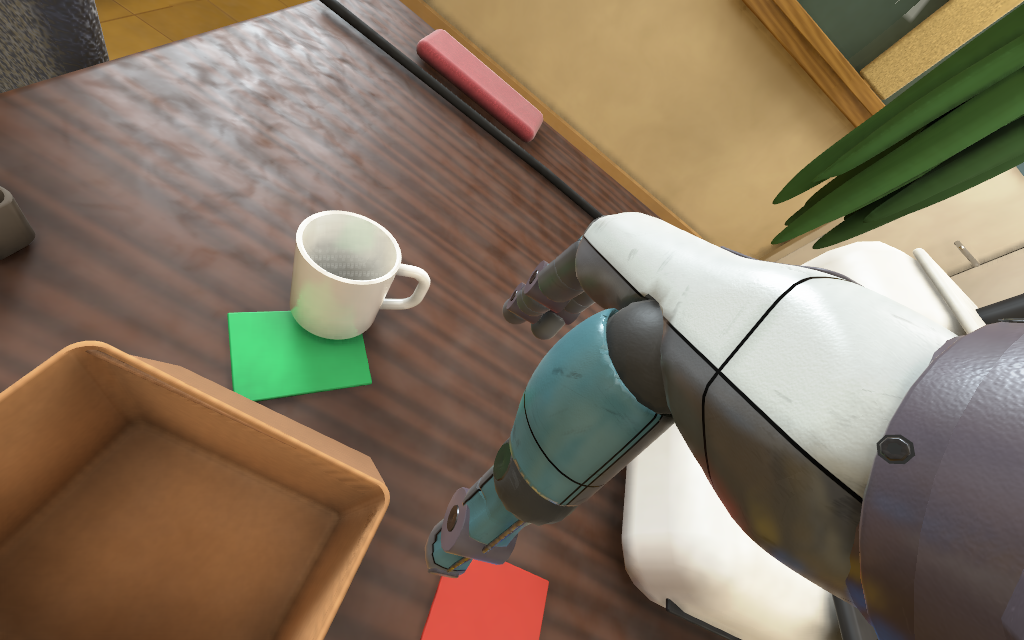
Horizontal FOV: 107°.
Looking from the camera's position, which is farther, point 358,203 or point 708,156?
point 708,156

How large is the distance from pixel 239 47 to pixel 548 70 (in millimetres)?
2150

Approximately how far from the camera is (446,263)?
47.9 cm

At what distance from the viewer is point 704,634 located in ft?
1.400

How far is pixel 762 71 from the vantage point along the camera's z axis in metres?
1.966

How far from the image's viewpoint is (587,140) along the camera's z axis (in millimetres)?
2416

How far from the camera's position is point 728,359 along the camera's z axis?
0.240ft

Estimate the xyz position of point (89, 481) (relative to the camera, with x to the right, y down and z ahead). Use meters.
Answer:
(-0.262, 0.100, 0.237)

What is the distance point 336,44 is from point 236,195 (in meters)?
0.340

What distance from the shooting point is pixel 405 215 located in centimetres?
47.9

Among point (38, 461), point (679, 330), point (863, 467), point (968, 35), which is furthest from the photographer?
point (968, 35)

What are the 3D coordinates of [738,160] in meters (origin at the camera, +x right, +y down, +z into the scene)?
(1.361, -0.958, 2.295)

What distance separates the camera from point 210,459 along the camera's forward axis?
271mm

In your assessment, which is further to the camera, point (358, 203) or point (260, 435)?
point (358, 203)

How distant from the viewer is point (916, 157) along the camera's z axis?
1.206 meters

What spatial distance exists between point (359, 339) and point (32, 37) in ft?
1.595

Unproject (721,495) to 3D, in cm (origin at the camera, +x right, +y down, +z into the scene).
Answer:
(4.2, 3.5, 7.7)

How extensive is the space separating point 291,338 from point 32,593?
196mm

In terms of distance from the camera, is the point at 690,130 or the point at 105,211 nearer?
the point at 105,211

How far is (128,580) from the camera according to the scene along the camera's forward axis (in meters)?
0.227

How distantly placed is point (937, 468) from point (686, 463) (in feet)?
1.225

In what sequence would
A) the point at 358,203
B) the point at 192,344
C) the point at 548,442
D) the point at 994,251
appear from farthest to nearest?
the point at 994,251
the point at 358,203
the point at 192,344
the point at 548,442

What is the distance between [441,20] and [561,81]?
2.436 ft
